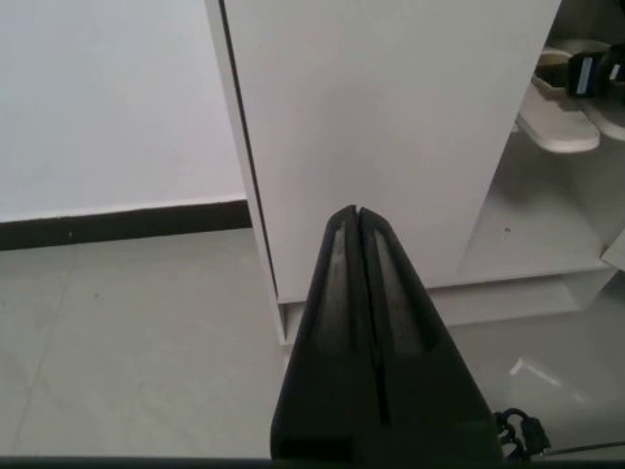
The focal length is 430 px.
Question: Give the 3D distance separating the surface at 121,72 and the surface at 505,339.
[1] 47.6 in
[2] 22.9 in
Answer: 2

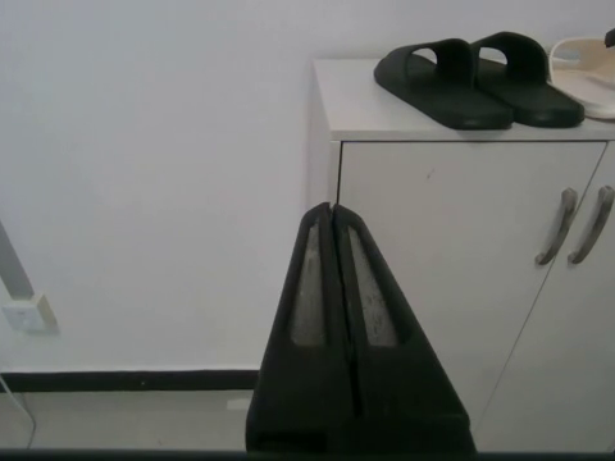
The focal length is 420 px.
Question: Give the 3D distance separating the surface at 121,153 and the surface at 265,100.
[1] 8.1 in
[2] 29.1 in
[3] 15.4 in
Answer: 1

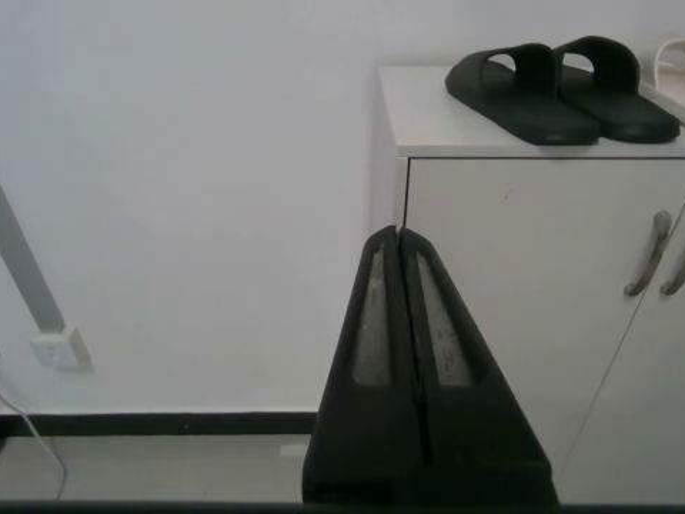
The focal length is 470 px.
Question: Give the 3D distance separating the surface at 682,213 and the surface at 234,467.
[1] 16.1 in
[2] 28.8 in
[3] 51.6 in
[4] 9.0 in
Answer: 2

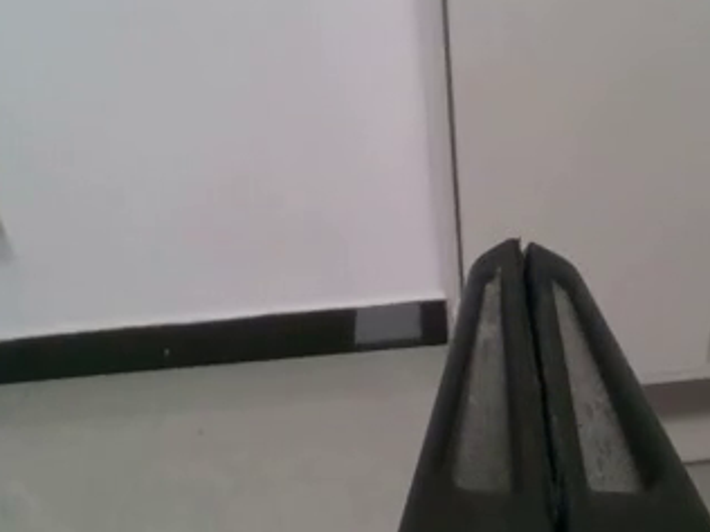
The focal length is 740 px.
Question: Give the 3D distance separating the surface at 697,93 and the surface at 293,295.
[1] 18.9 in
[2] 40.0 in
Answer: 1

